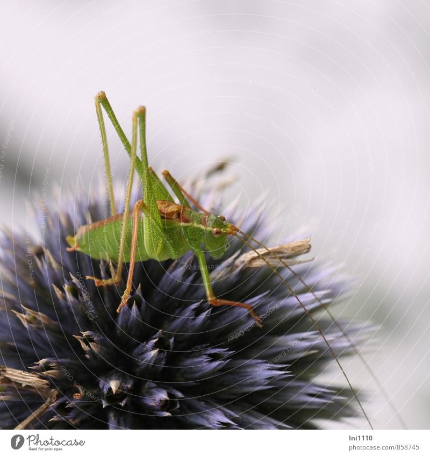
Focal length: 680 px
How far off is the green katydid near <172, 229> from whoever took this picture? 0.065 m
